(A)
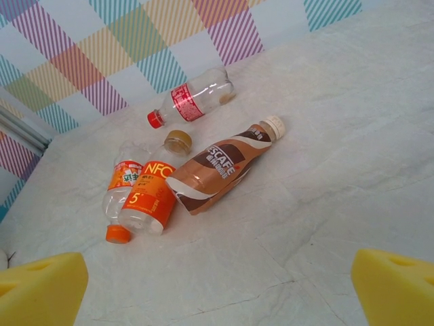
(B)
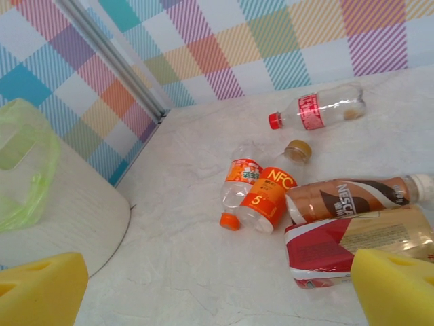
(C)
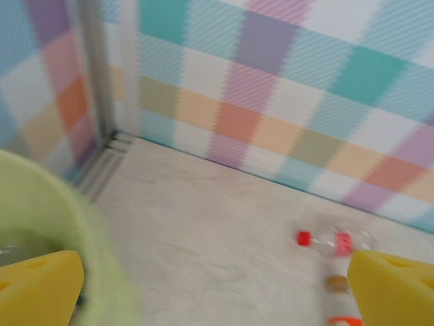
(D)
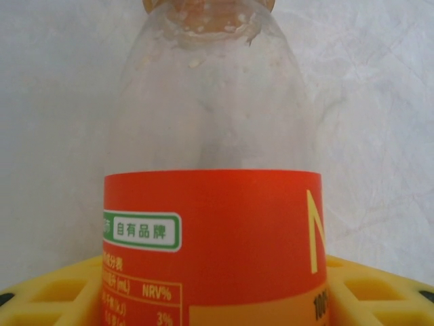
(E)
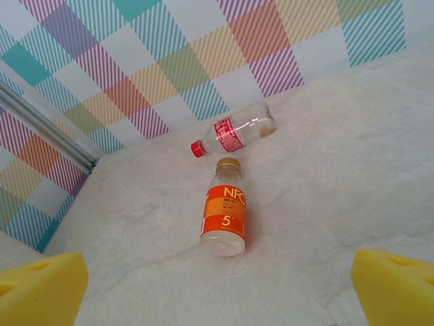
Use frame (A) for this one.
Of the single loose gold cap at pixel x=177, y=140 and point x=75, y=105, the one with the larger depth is point x=75, y=105.
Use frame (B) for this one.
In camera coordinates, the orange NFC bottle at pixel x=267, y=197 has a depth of 14 in.
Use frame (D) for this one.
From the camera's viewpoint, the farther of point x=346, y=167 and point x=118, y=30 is point x=346, y=167.
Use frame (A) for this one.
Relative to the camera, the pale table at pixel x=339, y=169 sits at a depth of 12 in.
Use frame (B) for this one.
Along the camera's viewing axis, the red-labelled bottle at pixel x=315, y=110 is 17 in out.
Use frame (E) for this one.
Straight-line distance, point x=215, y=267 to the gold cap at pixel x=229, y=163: 6 in.
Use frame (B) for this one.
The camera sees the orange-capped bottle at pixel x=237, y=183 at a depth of 17 in.
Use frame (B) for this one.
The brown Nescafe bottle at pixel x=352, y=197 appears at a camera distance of 12 in.
